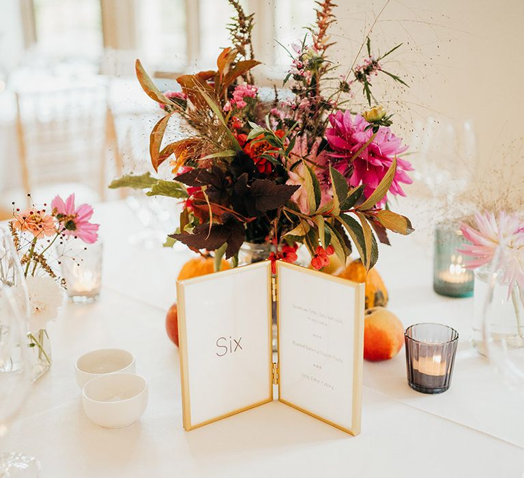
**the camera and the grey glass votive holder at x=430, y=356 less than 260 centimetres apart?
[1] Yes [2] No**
1

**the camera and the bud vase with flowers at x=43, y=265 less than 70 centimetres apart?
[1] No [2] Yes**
1

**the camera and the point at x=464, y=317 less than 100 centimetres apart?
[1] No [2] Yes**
1

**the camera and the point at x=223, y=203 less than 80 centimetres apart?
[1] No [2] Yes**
1

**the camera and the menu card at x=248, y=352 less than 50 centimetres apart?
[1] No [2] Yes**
1

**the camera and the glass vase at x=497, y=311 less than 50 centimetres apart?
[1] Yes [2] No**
2

